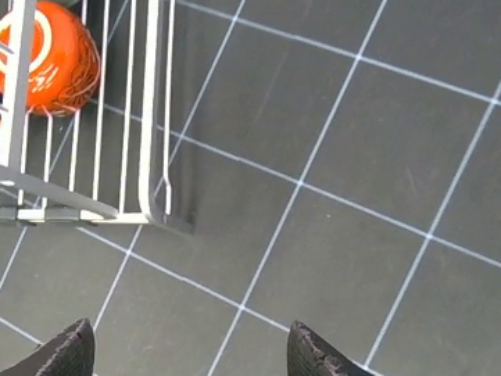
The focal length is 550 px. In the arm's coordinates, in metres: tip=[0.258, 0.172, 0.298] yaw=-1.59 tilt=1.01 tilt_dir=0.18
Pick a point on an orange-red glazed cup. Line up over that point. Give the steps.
Orange-red glazed cup: pixel (65, 67)
Going straight down, the gripper lands at: (304, 327)
Offset right in the picture ≈ -0.161 m
Offset up in the picture ≈ 0.187 m
Picture right, in the arm's axes = (cos(yaw), sin(yaw)) = (cos(-1.59), sin(-1.59)) = (-0.019, -1.000)
Picture up, in the arm's axes = (-sin(yaw), cos(yaw)) = (1.000, -0.019)
Move = offset right × picture right + offset up × picture up = -0.161 × (-0.019, -1.000) + 0.187 × (1.000, -0.019) = (0.190, 0.157) m
New position = tip + move = (0.258, 0.172) + (0.190, 0.157) = (0.448, 0.329) m
Length of the move = √(0.190² + 0.157²) = 0.246 m
Already lined up (within 0.02 m)? 0.246 ≥ 0.02, so no
